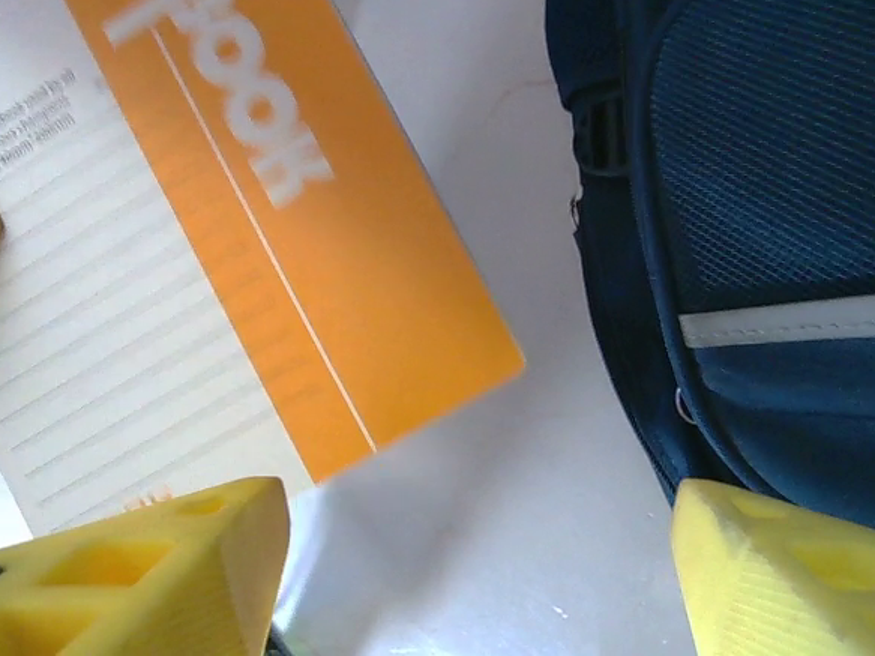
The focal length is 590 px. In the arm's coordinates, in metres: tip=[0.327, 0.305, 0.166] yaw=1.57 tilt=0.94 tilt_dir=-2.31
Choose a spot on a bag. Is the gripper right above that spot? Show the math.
Bag: at (757, 84)
Spot straight below the gripper: (728, 445)
Gap right in the picture: about 0.016 m
Gap up in the picture: about 0.094 m
Picture right, in the arm's axes = (cos(yaw), sin(yaw)) = (cos(1.57), sin(1.57)) = (0.001, 1.000)
Picture up, in the arm's axes = (-sin(yaw), cos(yaw)) = (-1.000, 0.001)
Move = gap right * picture right + gap up * picture up = 0.016 * (0.001, 1.000) + 0.094 * (-1.000, 0.001) = (-0.094, 0.016) m
New position = tip + move = (0.327, 0.305) + (-0.094, 0.016) = (0.233, 0.321) m
Length of the move = sqrt((-0.094)^2 + 0.016^2) = 0.095 m
Lined up (within 0.02 m)? 0.095 >= 0.02, so no
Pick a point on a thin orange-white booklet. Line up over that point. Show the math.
Thin orange-white booklet: at (240, 291)
Spot straight below the gripper: (728, 445)
Gap right in the picture: about -0.082 m
Gap up in the picture: about 0.041 m
Picture right, in the arm's axes = (cos(yaw), sin(yaw)) = (cos(1.57), sin(1.57)) = (0.001, 1.000)
Picture up, in the arm's axes = (-sin(yaw), cos(yaw)) = (-1.000, 0.001)
Move = gap right * picture right + gap up * picture up = -0.082 * (0.001, 1.000) + 0.041 * (-1.000, 0.001) = (-0.041, -0.082) m
New position = tip + move = (0.327, 0.305) + (-0.041, -0.082) = (0.286, 0.223) m
Length of the move = sqrt((-0.041)^2 + (-0.082)^2) = 0.092 m
Already lined up (within 0.02 m)? 0.092 >= 0.02, so no
